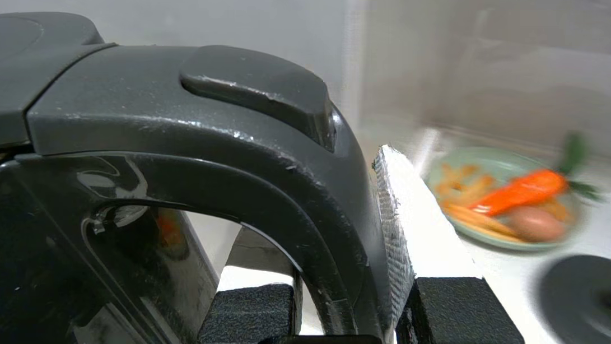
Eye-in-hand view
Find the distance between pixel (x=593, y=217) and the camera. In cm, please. 47.9 centimeters.
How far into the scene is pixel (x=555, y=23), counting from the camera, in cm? 44.2 centimeters.
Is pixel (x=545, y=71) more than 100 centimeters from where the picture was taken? No.
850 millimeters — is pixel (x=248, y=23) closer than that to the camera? Yes.
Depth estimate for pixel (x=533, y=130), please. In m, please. 0.518 meters.
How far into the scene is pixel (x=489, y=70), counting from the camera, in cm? 50.1 centimeters.
